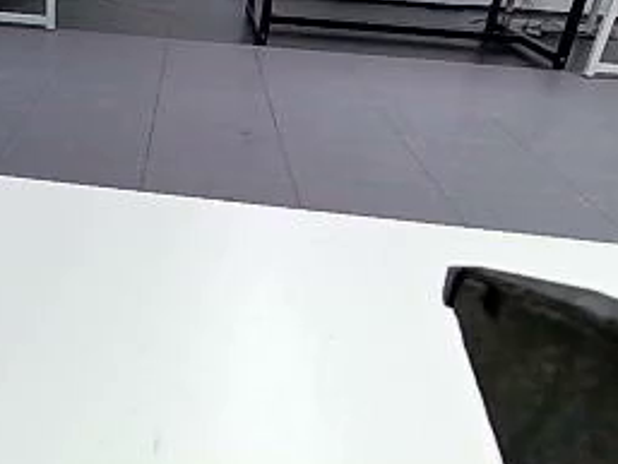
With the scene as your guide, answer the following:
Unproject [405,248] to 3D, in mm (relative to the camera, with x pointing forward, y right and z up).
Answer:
(396, 48, -9)

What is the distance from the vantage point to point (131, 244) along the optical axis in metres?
0.352

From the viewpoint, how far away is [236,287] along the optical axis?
0.336 metres

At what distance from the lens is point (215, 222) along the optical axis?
0.385 meters

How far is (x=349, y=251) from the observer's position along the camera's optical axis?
0.383 m

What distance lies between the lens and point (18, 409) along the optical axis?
0.245 m

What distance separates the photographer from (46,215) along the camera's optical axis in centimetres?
36.5

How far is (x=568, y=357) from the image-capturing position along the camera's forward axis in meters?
0.081

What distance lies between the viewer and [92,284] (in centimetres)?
31.8

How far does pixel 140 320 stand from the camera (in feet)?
0.990

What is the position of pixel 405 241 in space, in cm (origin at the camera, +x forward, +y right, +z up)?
(40.1, 4.9, -0.5)

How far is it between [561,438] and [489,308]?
0.060 feet

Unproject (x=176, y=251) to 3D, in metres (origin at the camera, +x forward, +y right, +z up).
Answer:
(0.354, -0.065, -0.010)
